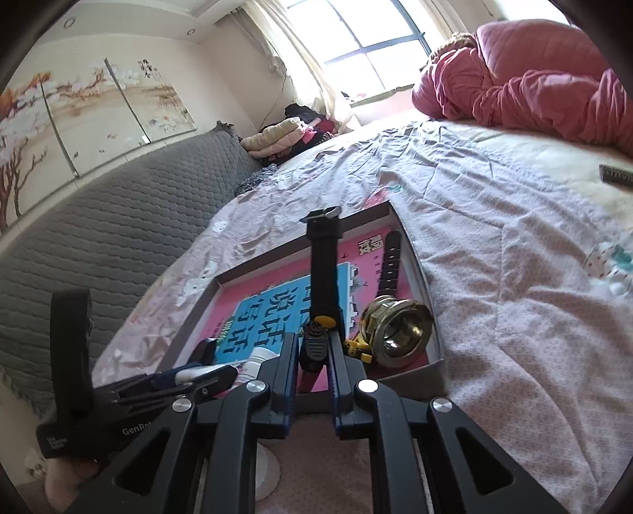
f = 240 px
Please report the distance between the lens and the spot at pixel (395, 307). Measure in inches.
About 5.2 in.
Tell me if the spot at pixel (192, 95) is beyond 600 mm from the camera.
Yep
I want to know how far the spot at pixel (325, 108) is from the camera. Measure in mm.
I'd say 2121 mm.
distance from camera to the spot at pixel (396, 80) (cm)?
I'd say 235.3 cm.
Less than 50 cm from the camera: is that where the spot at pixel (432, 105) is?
Nope
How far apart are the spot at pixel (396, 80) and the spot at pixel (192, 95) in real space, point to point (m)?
That's roughly 2.577 m.
